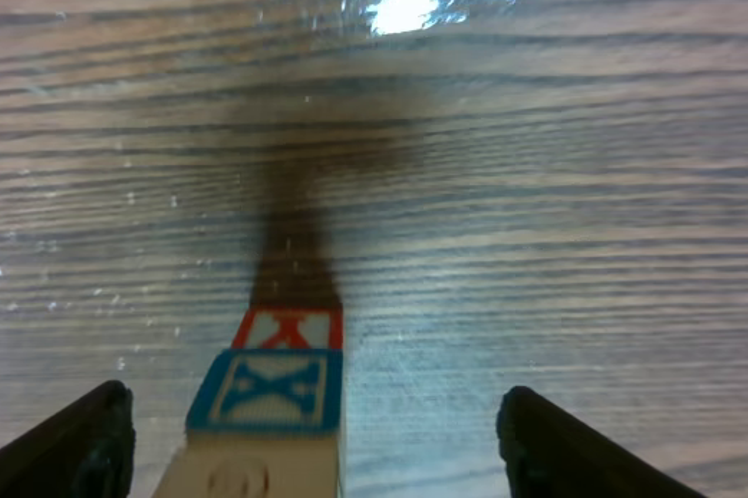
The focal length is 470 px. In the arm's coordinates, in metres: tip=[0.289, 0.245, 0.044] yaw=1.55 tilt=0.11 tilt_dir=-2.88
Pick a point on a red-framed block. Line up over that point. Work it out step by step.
Red-framed block: pixel (279, 327)
Spot straight below the gripper: (326, 408)
Gap right in the image ≈ -0.015 m
Gap up in the image ≈ -0.004 m
Image right, in the arm's axes = (cos(yaw), sin(yaw)) = (cos(1.55), sin(1.55)) = (0.021, 1.000)
Image up, in the arm's axes = (-sin(yaw), cos(yaw)) = (-1.000, 0.021)
Move = gap right × image right + gap up × image up = -0.015 × (0.021, 1.000) + (-0.004) × (-1.000, 0.021) = (0.004, -0.015) m
Target = tip + move = (0.289, 0.245) + (0.004, -0.015) = (0.293, 0.230) m
Length of the move = √(0.004² + (-0.015)²) = 0.016 m
Lined up before moving (within 0.02 m)? 0.016 < 0.02, so yes
